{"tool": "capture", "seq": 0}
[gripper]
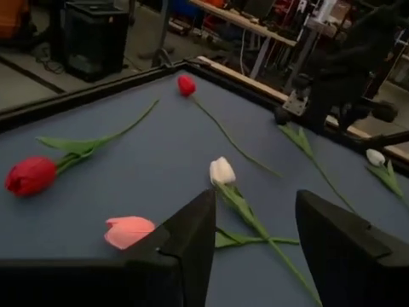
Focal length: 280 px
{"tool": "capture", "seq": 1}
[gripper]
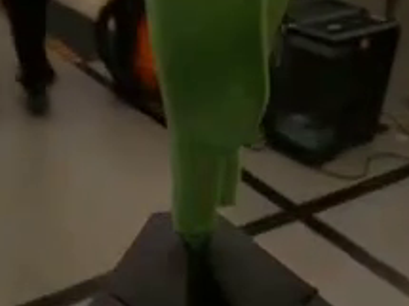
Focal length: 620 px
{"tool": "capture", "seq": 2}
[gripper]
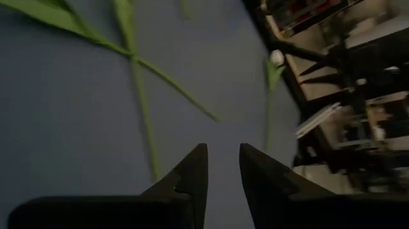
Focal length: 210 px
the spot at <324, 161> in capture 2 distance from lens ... 71.3 centimetres
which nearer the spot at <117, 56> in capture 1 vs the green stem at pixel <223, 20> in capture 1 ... the green stem at pixel <223, 20> in capture 1
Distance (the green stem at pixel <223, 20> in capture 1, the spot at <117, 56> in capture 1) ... 306.4 centimetres
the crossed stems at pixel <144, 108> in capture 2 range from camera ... 23.3 centimetres
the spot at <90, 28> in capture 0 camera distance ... 223.1 centimetres
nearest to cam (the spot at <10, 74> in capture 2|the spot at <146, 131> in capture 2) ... the spot at <10, 74> in capture 2
